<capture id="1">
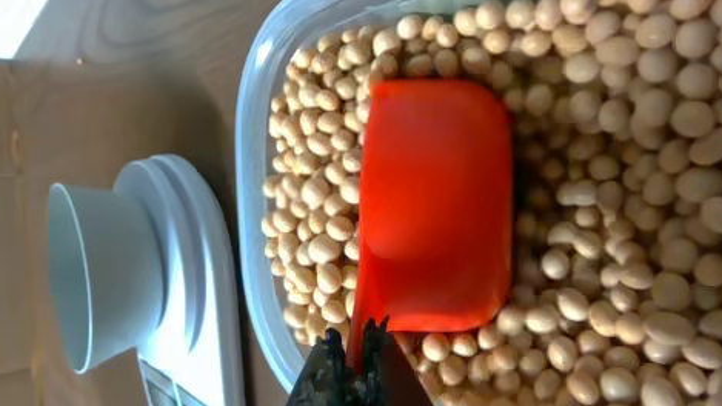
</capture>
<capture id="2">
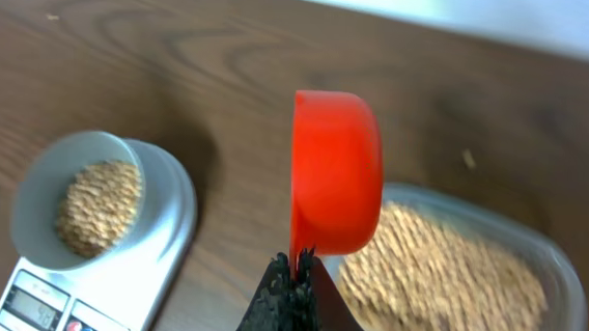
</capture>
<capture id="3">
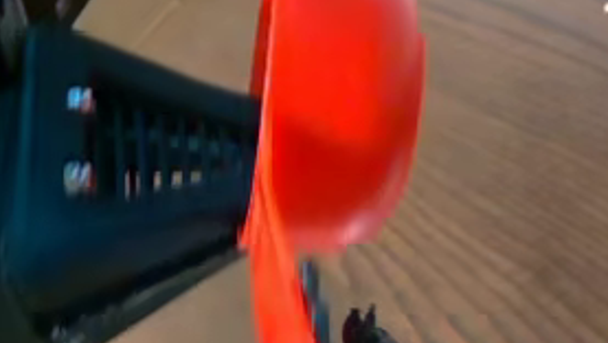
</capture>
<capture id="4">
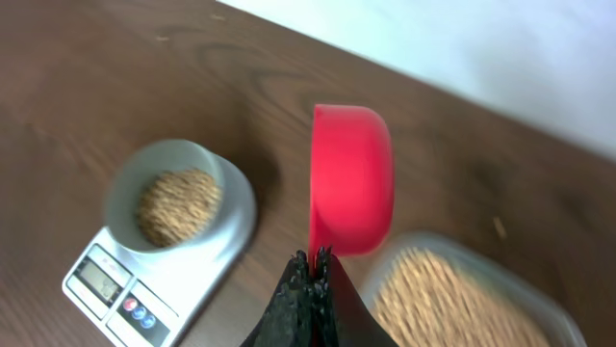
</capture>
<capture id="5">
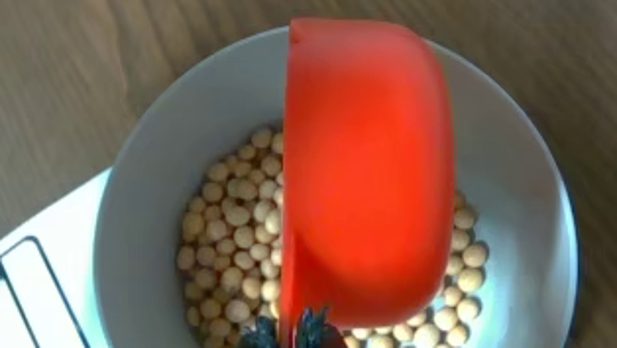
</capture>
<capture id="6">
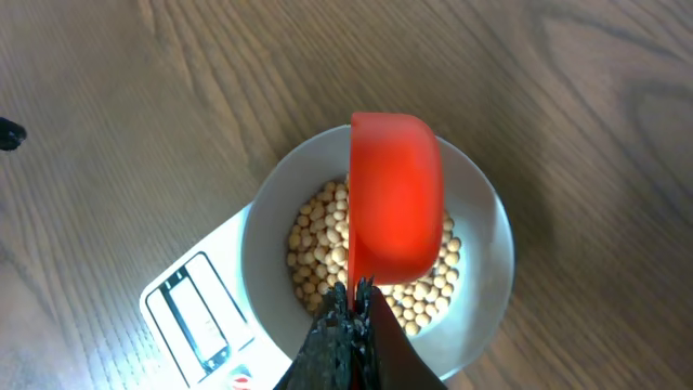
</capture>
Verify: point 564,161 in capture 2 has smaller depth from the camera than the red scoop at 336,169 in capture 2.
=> no
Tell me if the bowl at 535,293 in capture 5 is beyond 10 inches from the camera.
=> no
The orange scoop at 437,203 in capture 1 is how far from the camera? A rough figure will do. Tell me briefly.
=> 4 inches or so.
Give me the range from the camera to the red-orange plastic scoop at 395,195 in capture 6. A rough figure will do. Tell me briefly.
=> Looks like 4 inches.
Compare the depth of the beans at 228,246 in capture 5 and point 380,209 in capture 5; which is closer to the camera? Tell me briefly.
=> Point 380,209 in capture 5, by the look of it.
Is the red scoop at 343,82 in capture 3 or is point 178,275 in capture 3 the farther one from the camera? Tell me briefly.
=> Farther: point 178,275 in capture 3
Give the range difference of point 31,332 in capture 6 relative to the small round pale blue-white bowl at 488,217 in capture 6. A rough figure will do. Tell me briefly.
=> It's 4 inches deeper.
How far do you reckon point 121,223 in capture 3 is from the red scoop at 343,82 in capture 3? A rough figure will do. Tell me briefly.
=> Estimated: 2 inches.
